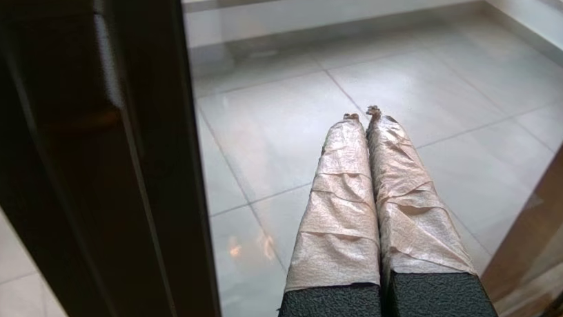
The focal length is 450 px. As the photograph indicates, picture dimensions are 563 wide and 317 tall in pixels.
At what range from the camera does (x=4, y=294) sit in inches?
48.33

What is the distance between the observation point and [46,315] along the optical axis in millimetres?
1189

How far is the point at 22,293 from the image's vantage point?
123.2 cm

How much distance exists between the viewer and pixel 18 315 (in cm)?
119.0

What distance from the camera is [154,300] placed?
290 millimetres
